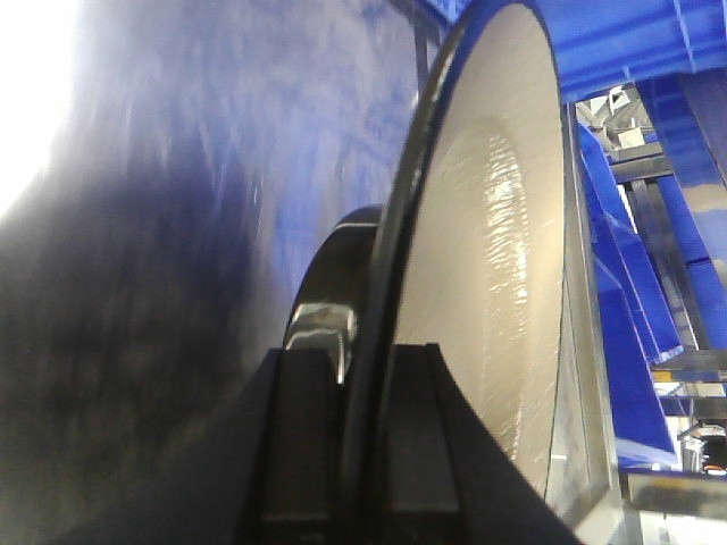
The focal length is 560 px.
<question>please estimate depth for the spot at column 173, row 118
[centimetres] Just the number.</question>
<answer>19.5</answer>
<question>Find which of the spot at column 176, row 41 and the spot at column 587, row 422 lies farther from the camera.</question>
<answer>spot at column 587, row 422</answer>
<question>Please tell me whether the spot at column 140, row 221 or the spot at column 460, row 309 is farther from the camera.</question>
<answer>spot at column 460, row 309</answer>
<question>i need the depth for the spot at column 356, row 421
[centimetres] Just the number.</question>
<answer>8.5</answer>
